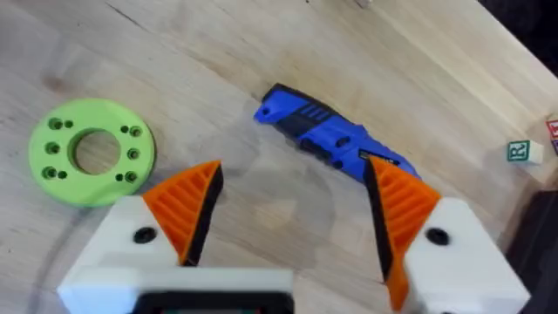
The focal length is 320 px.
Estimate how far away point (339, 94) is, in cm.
37.0
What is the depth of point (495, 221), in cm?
44.7
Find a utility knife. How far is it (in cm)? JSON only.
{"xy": [327, 135], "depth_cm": 29.8}
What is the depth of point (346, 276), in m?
0.35
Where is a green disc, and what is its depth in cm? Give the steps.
Position in the image: (91, 150)
Edges: (91, 98), (91, 206)
Span in the image = 206 - 98 = 108 px
Real span: about 8.7 cm
Depth = focal length * real span / span in the image = 320 * 8.7 / 108 = 25.8 cm
